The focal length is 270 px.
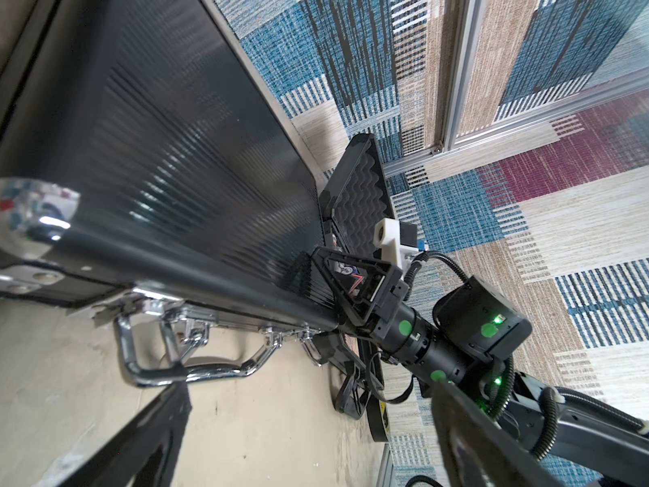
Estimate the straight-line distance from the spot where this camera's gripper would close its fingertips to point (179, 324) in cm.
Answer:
9.0

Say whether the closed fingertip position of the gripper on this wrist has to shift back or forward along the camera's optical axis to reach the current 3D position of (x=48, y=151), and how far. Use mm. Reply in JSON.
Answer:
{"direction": "back", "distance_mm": 22}

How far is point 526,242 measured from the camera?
754mm

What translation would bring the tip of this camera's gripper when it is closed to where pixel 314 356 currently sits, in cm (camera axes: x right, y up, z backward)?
(-1.1, -9.8, -28.3)

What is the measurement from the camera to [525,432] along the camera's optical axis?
0.28m

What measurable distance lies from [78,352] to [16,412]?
0.03 metres

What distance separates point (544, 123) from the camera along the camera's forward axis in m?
0.81

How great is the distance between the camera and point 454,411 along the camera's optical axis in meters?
0.09

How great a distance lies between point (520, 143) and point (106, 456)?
1025 millimetres

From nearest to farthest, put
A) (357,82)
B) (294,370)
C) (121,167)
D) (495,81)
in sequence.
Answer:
(121,167), (294,370), (357,82), (495,81)

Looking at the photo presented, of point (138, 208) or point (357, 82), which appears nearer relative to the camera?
point (138, 208)

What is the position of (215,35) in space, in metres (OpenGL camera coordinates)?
(-0.081, 0.143, -0.193)

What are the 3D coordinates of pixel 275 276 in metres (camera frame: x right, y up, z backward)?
(-0.038, -0.023, -0.204)

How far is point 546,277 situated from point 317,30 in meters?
0.76

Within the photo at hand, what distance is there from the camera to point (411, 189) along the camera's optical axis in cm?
89.0

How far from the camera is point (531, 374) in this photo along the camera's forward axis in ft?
2.26

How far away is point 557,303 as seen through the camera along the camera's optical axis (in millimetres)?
704

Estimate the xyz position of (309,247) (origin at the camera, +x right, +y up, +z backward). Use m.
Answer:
(-0.018, -0.003, -0.293)

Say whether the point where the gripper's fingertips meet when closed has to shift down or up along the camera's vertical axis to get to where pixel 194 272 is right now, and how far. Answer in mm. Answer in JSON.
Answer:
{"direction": "up", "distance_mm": 37}

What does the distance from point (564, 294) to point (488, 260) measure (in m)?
0.17

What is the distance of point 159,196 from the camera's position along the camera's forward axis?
0.11m

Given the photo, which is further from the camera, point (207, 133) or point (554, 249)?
point (554, 249)

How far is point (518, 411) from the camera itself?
282mm

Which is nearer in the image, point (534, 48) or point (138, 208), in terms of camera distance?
point (138, 208)

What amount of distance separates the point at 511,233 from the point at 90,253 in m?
0.90

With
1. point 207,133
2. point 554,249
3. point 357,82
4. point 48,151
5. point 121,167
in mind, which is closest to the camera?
point 48,151
